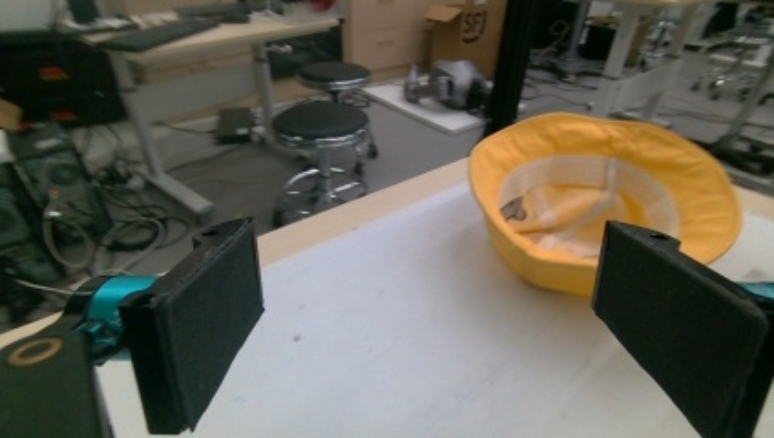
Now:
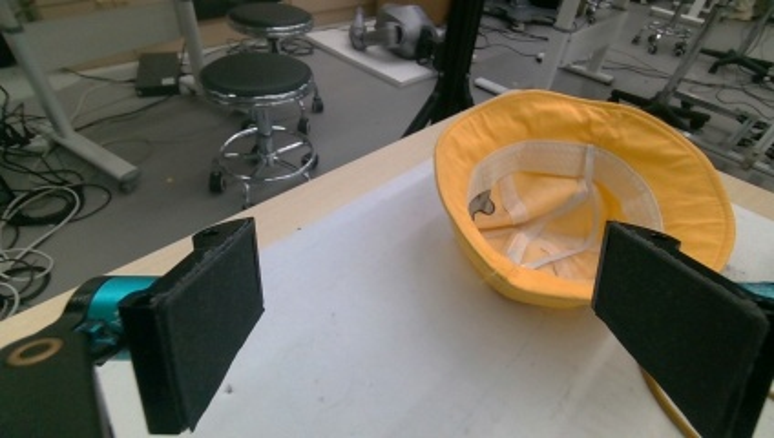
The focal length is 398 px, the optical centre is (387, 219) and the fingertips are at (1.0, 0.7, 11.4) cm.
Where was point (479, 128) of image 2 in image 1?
[510, 144]
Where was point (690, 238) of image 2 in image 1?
[700, 230]
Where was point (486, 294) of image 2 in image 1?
[516, 284]
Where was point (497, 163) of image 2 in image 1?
[527, 174]
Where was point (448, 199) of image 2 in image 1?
[481, 197]
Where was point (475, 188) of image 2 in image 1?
[507, 195]
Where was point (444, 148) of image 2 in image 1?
[478, 158]
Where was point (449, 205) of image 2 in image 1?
[483, 201]
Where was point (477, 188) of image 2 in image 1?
[509, 195]
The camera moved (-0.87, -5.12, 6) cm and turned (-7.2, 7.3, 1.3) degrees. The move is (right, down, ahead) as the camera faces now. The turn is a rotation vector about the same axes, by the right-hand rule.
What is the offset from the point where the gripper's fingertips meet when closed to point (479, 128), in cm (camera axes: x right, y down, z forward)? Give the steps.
In image 1: (510, 144)
Lens distortion: small
With the camera's turn undone = (510, 144) rotated by (7.2, -7.3, -1.3) degrees = (457, 92)
Disparity in y = 92 - 128 = -36 px
Pixels from centre = 92 - 219 = -127 px
Depth = (focal length * move down - pixels from centre * move ahead) / disparity = (398 * (-5.12) - (-127) * 6) / (-36) = (-2037.76 - (-762)) / (-36) = -1275.76 / (-36) = 35.4 cm
Right of the camera = (x - centre x) * depth / focal length = (479 - 387) * 35.4 / 398 = 8.2 cm
Down from the camera = (y - centre y) * depth / focal length = (128 - 219) * 35.4 / 398 = -8.1 cm
Offset = (right, down, depth) - fingertips = (8.2, -8.1, 35.4) - (1.0, 0.7, 11.4) = (7.2, -8.8, 24.0) cm
Would closing now pinch that exact spot? no
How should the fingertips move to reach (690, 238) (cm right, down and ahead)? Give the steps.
In image 1: (700, 230)
Lens distortion: small
With the camera's turn undone = (700, 230) rotated by (7.2, -7.3, -1.3) degrees = (626, 175)
Disparity in x = 626 - 690 = -64 px
Pixels from centre = 626 - 387 = 239 px
Depth = (focal length * move right - pixels from centre * move ahead) / disparity = (398 * (-0.87) - 239 * 6) / (-64) = (-346.26 - 1434) / (-64) = -1780.26 / (-64) = 27.8 cm
Right of the camera ≈ 21.5 cm
Down from the camera ≈ 1.3 cm
Offset = (right, down, depth) - fingertips = (21.5, 1.3, 27.8) - (1.0, 0.7, 11.4) = (20.5, 0.6, 16.4) cm
Would closing now pinch that exact spot? no
